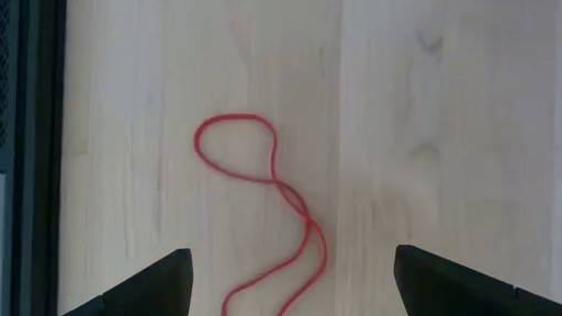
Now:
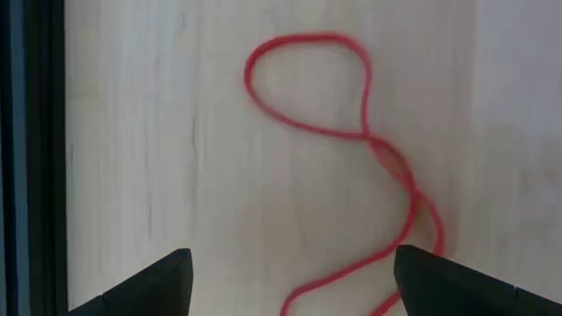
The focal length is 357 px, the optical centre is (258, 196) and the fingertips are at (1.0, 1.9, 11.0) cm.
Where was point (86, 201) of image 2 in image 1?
[76, 228]
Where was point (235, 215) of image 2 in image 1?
[188, 236]
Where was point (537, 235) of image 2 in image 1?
[384, 247]
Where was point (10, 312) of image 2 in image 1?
[13, 313]
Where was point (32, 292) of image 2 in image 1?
[31, 297]
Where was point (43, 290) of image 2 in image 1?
[39, 296]
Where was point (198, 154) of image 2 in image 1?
[161, 193]
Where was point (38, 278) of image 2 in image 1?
[36, 286]
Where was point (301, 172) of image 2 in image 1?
[233, 206]
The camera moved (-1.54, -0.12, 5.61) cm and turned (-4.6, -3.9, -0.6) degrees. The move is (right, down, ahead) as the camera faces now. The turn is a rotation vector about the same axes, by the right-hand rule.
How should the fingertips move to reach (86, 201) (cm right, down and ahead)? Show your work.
Same point in image 1: (76, 228)
Lens distortion: small
Without the rotation = (76, 228) rotated by (4.6, 3.9, 0.6) degrees = (106, 197)
Disparity in x = 106 - 86 = 20 px
Pixels from centre = 106 - 258 = -152 px
Depth = (focal length * move right - pixels from centre * move ahead) / disparity = (357 * (-1.54) - (-152) * 5.61) / 20 = (-549.78 - (-852.72)) / 20 = 302.94 / 20 = 15.1 cm
Right of the camera = (x - centre x) * depth / focal length = (86 - 258) * 15.1 / 357 = -7.3 cm
Down from the camera = (y - centre y) * depth / focal length = (201 - 196) * 15.1 / 357 = 0.2 cm
From the fingertips = (right, down, depth) - fingertips = (-7.3, 0.2, 15.1) - (1.0, 1.9, 11.0) = (-8.3, -1.7, 4.1) cm
Between the fingers? no
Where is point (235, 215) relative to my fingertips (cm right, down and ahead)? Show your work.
Same point in image 1: (188, 236)
Lens distortion: small
Without the rotation = (188, 236) rotated by (4.6, 3.9, 0.6) degrees = (213, 206)
Disparity in x = 213 - 235 = -22 px
Pixels from centre = 213 - 258 = -45 px
Depth = (focal length * move right - pixels from centre * move ahead) / disparity = (357 * (-1.54) - (-45) * 5.61) / (-22) = (-549.78 - (-252.45)) / (-22) = -297.33 / (-22) = 13.5 cm
Right of the camera = (x - centre x) * depth / focal length = (235 - 258) * 13.5 / 357 = -0.9 cm
Down from the camera = (y - centre y) * depth / focal length = (215 - 196) * 13.5 / 357 = 0.7 cm
From the fingertips = (right, down, depth) - fingertips = (-0.9, 0.7, 13.5) - (1.0, 1.9, 11.0) = (-1.9, -1.2, 2.5) cm
Between the fingers? no
